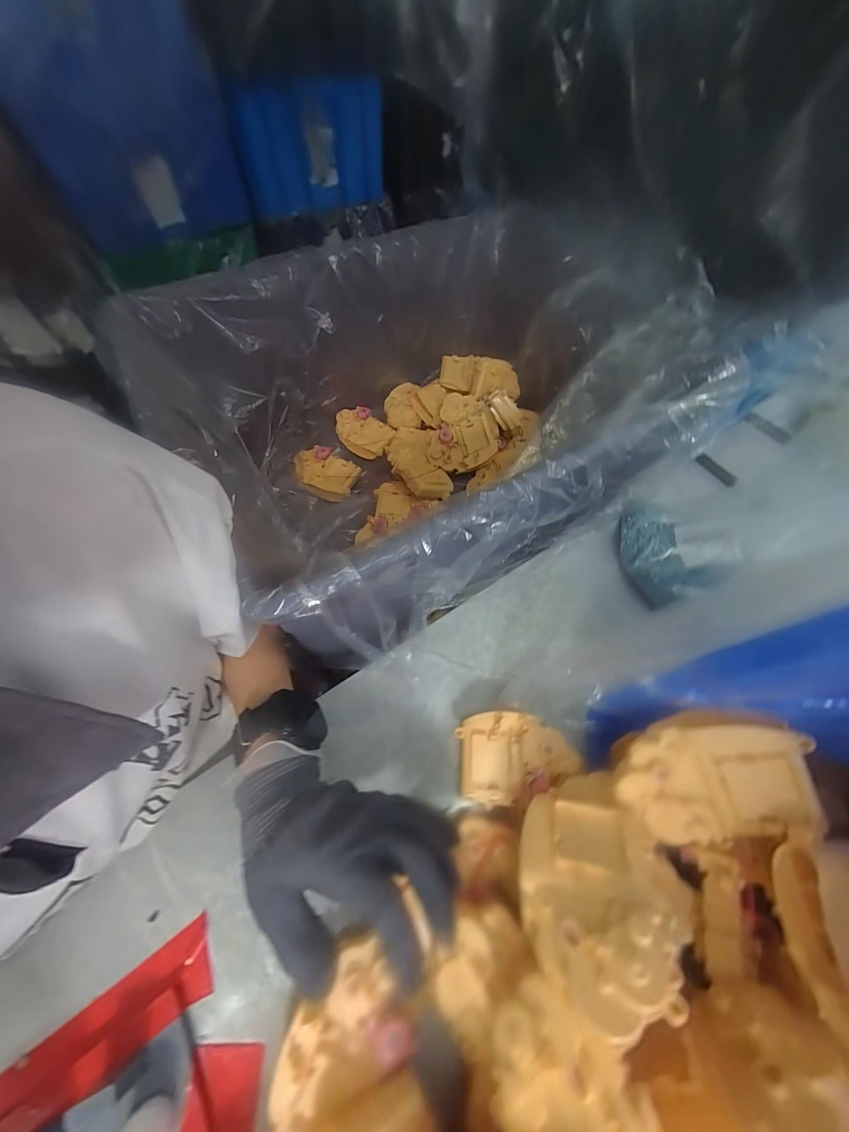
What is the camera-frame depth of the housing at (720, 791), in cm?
22.6
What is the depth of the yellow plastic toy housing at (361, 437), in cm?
59.1
